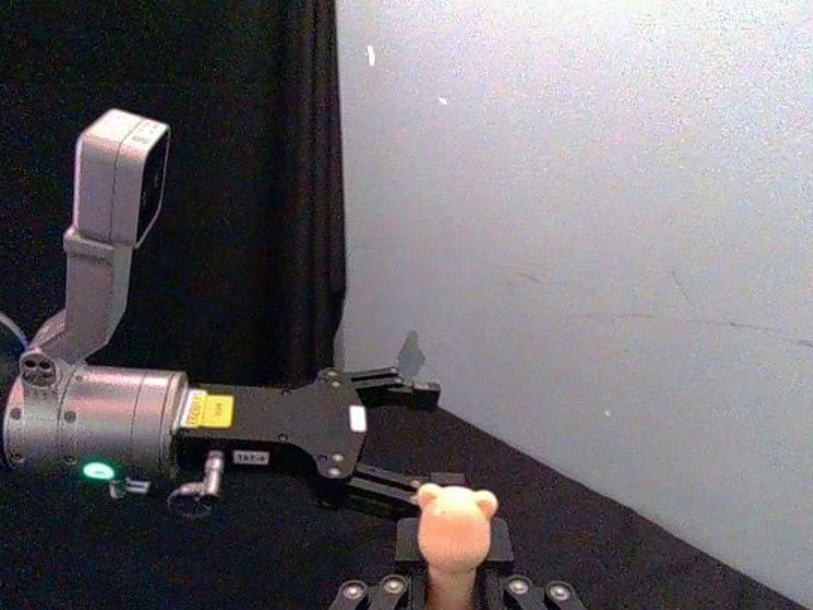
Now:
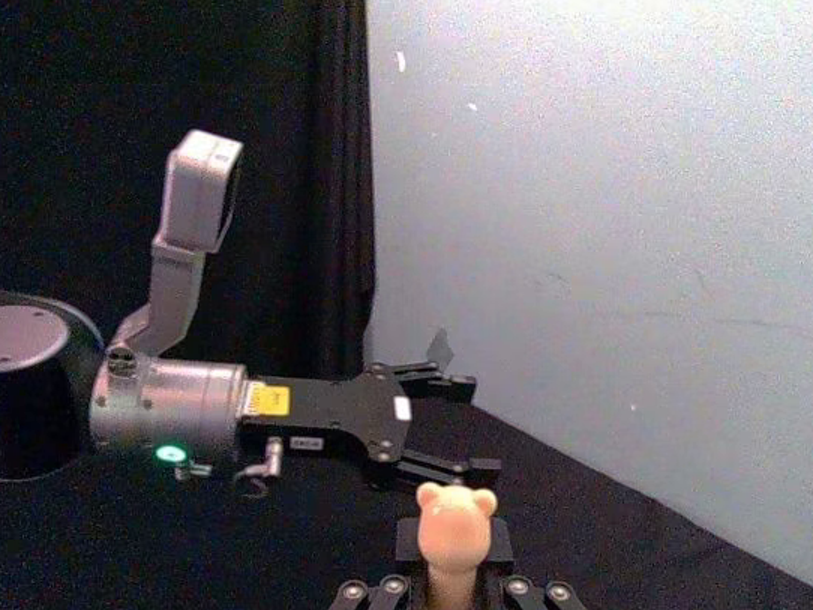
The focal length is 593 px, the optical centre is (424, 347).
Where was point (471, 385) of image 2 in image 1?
[434, 393]
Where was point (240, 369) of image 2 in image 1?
[178, 377]
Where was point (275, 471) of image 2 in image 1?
[213, 489]
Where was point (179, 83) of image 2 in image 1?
[138, 73]
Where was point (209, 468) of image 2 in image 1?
[147, 485]
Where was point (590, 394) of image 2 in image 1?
[564, 399]
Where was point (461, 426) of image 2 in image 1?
[431, 432]
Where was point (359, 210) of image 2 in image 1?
[328, 208]
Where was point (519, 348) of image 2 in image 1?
[492, 351]
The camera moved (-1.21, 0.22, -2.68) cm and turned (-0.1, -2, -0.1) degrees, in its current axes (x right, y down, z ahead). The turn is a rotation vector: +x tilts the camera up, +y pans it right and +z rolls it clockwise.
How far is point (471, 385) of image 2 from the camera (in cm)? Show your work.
In image 1: (434, 393)
Lens distortion: small
Corrected for the turn = (434, 393) rotated by (0.1, 2, 0.1) degrees = (455, 392)
Disparity in x = 455 - 471 = -16 px
Pixels from centre = 455 - 424 = 31 px
Depth = (focal length * move right - pixels from centre * move ahead) / disparity = (593 * (-1.21) - 31 * (-2.68)) / (-16) = (-717.53 - (-83.08)) / (-16) = -634.45 / (-16) = 39.7 cm
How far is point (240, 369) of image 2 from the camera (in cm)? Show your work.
In image 1: (178, 377)
Lens distortion: small
Corrected for the turn = (178, 377) rotated by (0.1, 2, 0.1) degrees = (202, 375)
Disparity in x = 202 - 240 = -38 px
Pixels from centre = 202 - 424 = -222 px
Depth = (focal length * move right - pixels from centre * move ahead) / disparity = (593 * (-1.21) - (-222) * (-2.68)) / (-38) = (-717.53 - 594.96) / (-38) = -1312.49 / (-38) = 34.5 cm
